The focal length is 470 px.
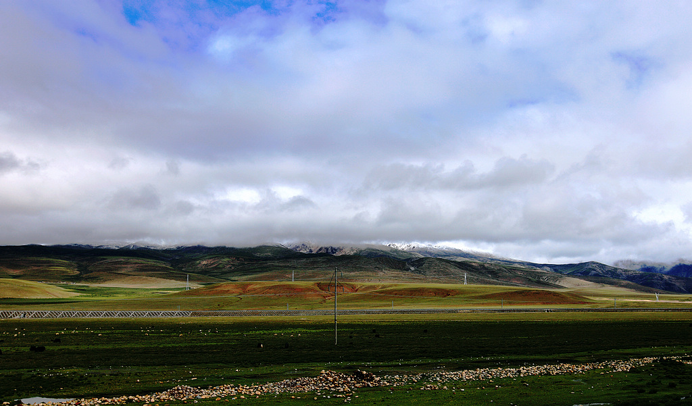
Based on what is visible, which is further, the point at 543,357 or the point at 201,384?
the point at 543,357

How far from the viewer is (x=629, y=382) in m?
23.5

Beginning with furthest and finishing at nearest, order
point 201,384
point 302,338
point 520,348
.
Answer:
point 302,338, point 520,348, point 201,384

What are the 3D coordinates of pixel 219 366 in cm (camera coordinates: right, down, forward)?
(-864, 1115, 3216)

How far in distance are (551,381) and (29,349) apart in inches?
1731

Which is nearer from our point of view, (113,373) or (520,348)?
(113,373)

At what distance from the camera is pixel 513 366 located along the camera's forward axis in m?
30.5

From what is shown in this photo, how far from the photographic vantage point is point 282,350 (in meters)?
41.8

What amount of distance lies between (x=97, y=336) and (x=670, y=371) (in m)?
58.8

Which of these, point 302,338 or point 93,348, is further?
point 302,338

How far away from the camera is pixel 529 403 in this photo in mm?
19266

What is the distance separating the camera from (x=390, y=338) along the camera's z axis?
5194cm

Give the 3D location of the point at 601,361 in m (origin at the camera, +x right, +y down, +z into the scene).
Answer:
(17.05, 10.61, 31.52)

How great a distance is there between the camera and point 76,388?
24.1 meters

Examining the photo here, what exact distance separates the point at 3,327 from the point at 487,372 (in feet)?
257

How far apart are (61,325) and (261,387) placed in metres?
71.9

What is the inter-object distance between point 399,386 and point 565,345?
25.3 meters

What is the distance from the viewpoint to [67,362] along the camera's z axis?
3416 centimetres

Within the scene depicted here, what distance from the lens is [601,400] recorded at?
63.7ft

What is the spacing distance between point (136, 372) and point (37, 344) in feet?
84.6

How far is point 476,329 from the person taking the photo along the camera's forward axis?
206 ft

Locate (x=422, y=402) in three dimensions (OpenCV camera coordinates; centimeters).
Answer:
(321, 842, 1992)

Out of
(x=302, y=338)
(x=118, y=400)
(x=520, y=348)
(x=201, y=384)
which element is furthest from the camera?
(x=302, y=338)
